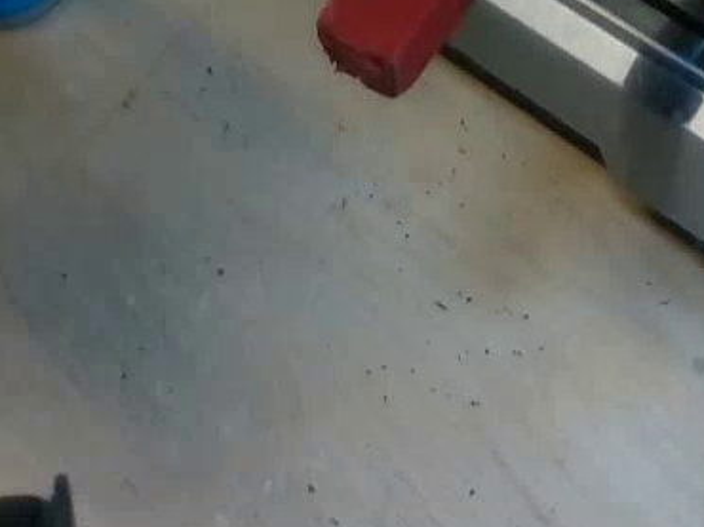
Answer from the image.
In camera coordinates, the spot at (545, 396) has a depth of 0.36 m.
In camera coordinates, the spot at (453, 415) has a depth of 0.36 m.
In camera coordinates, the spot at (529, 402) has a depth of 0.36 m.
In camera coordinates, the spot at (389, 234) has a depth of 0.40 m.
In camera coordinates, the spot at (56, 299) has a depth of 0.40 m.
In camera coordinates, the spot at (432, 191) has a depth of 0.40 m.
